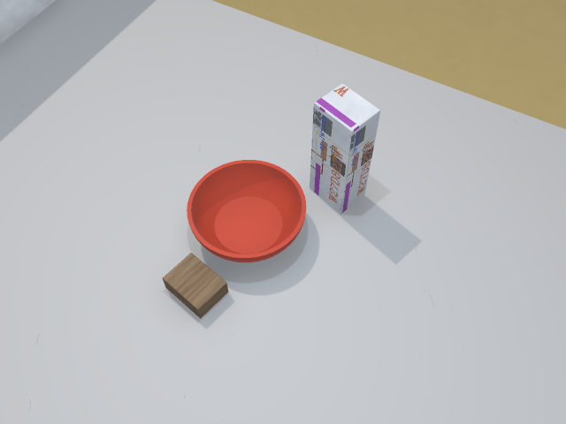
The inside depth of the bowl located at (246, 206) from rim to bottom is 3.8cm.
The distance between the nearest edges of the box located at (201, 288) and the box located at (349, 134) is 16.8cm.
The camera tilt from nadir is 34°.
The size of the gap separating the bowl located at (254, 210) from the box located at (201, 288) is 1.4cm.
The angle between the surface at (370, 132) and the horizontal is 90°.
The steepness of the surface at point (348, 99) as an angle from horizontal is 0°.
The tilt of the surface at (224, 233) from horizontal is 0°.
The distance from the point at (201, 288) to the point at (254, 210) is 12.7cm.
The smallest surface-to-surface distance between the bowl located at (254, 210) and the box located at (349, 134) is 2.7cm.
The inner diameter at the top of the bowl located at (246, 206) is 12.7cm.
